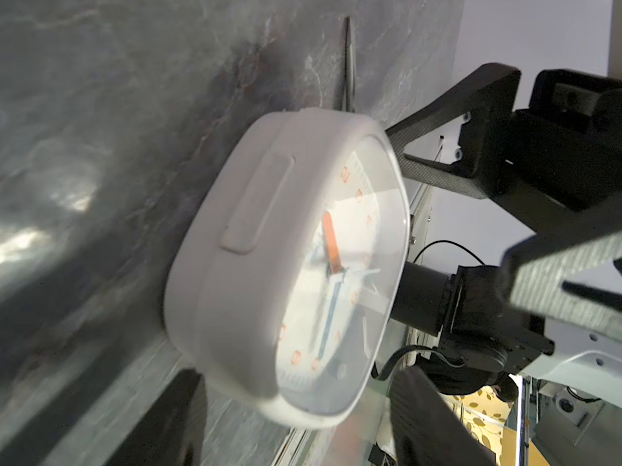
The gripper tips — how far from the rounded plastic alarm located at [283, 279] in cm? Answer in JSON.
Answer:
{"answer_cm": 3.0}
